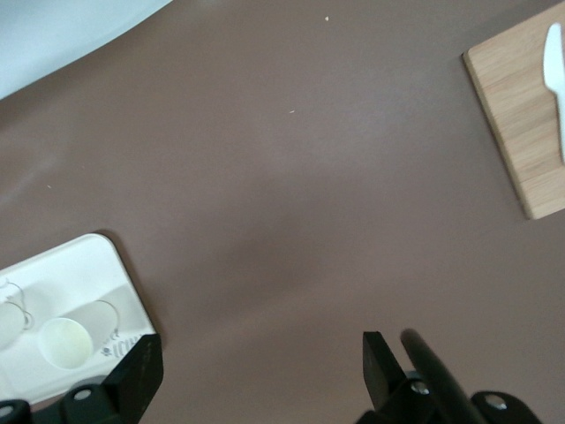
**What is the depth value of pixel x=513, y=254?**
Depth: 47.1 cm.

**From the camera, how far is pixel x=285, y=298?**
About 50.8 cm.

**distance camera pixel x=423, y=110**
It's about 45.4 cm away.

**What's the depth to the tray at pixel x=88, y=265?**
Depth: 52.4 cm.

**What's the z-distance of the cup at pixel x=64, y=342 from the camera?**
Roughly 48.4 cm from the viewpoint.

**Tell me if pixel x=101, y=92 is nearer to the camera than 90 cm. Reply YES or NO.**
YES

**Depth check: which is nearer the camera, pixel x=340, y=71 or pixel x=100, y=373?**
Pixel x=340, y=71, it seems.

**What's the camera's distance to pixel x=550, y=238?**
46.4 cm from the camera.

